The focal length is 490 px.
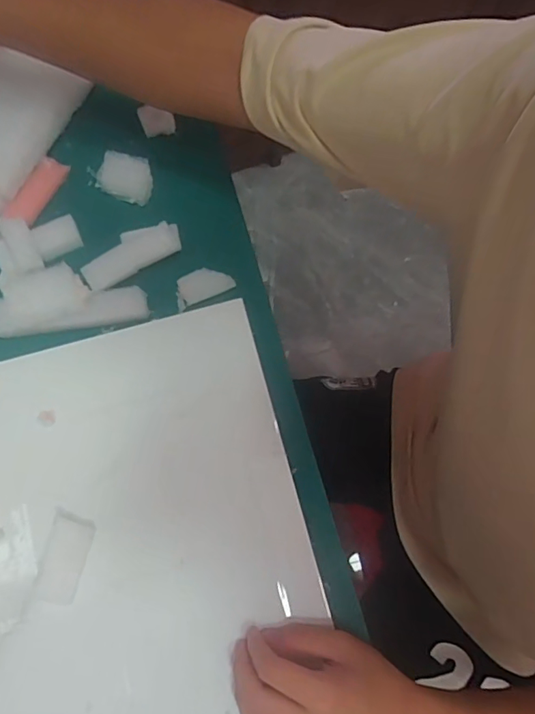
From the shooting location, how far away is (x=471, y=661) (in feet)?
1.708

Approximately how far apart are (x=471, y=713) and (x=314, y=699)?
4.90 inches

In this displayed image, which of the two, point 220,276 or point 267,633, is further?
point 220,276

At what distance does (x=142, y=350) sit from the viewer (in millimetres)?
442

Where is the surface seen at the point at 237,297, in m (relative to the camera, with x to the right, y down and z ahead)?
(-0.027, -0.053, 0.449)

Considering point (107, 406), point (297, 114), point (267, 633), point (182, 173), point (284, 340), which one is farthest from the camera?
point (284, 340)

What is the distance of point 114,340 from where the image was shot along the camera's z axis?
44.1cm

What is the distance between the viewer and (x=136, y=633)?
38.1cm

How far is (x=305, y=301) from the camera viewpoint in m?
1.258

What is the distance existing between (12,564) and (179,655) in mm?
154

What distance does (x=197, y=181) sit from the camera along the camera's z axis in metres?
0.475

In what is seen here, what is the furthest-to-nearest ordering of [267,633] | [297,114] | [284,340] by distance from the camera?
[284,340]
[267,633]
[297,114]

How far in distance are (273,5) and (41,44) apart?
781mm

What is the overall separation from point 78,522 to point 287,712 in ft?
0.696

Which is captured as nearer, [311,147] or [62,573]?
[311,147]

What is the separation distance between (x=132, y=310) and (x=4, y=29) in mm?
229

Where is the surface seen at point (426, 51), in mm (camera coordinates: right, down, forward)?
(90, -173, 291)

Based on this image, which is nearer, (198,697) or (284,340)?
(198,697)

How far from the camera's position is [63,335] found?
0.442 m

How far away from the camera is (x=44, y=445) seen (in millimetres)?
413

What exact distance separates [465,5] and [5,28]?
106.7 centimetres

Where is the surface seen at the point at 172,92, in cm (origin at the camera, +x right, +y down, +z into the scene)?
(-7.3, -20.4, 38.8)

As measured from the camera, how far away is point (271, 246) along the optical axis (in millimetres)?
1276
